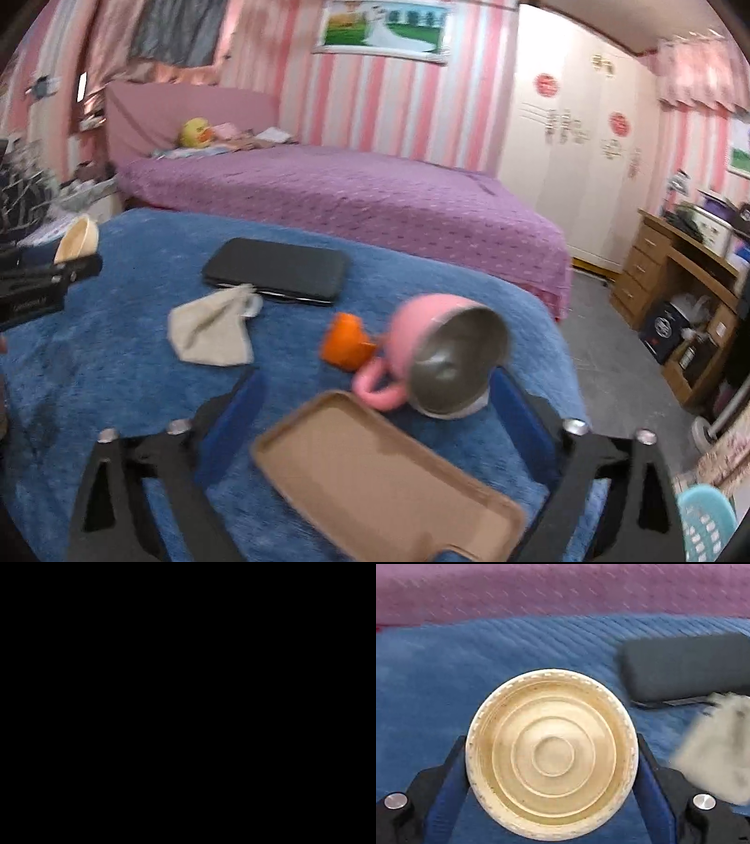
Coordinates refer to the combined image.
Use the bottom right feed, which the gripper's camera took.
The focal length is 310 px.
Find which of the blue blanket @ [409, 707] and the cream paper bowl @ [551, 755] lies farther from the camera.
blue blanket
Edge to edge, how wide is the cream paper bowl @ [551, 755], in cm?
5.6
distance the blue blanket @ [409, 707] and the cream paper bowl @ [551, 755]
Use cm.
19.6
